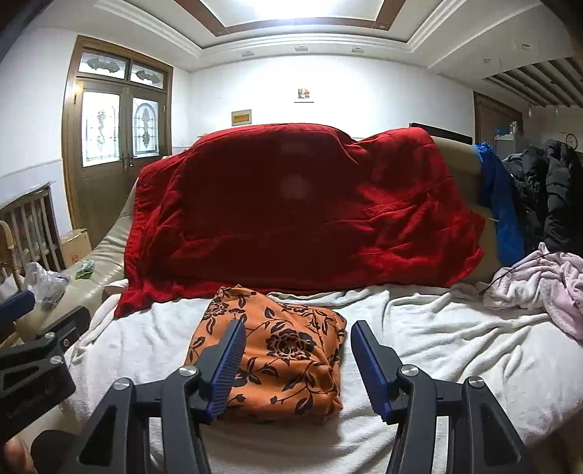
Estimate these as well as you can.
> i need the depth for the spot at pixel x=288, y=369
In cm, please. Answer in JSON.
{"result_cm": 28.3}
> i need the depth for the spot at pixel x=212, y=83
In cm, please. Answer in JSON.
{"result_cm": 386.0}
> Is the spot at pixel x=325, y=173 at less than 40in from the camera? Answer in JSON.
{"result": true}
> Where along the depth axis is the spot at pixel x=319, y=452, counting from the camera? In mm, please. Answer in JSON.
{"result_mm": 217}
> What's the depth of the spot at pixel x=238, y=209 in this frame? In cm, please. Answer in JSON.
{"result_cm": 68.7}
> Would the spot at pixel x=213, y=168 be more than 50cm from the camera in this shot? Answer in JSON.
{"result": true}
